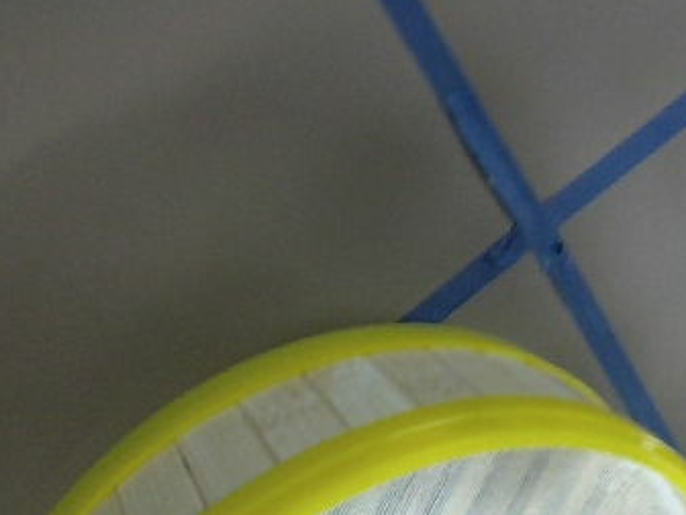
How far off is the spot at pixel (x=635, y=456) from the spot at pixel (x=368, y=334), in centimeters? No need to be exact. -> 8 cm.
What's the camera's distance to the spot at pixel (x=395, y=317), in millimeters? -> 267 mm.
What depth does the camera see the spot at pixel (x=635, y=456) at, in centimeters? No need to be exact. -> 24 cm.
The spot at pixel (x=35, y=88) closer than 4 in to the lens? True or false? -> False.
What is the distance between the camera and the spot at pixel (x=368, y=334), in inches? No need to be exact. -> 10 in.
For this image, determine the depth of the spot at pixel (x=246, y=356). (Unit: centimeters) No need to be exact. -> 25 cm.
